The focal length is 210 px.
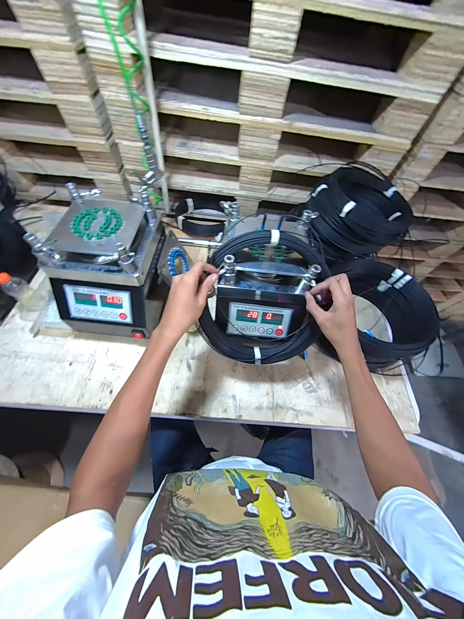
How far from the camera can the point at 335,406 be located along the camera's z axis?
0.591 m

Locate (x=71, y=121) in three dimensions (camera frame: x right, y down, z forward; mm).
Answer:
(-569, -668, 762)

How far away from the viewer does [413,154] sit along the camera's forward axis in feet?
2.581

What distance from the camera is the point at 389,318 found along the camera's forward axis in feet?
2.415

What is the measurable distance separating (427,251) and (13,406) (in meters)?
1.875

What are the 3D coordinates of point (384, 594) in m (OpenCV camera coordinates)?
(0.122, 0.227, 0.172)

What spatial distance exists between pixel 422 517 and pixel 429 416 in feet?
5.655

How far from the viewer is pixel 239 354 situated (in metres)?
0.521

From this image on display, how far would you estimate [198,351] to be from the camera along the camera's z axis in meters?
0.639

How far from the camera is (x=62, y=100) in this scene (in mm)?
715

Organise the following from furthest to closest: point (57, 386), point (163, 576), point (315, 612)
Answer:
1. point (57, 386)
2. point (163, 576)
3. point (315, 612)

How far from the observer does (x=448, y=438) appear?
4.628 ft

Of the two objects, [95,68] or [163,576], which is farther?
[95,68]

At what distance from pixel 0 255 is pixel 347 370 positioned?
1.016 m

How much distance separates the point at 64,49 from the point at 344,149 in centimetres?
98.5

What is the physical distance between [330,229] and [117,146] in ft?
2.807

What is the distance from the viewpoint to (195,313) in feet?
1.249

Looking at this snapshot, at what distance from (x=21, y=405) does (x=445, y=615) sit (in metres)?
0.789

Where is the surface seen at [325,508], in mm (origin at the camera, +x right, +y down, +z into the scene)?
(131, 280, 302)

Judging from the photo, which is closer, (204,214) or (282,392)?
(282,392)

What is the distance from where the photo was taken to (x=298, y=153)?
86.0 centimetres

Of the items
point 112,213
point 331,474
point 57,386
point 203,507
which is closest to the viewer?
point 203,507
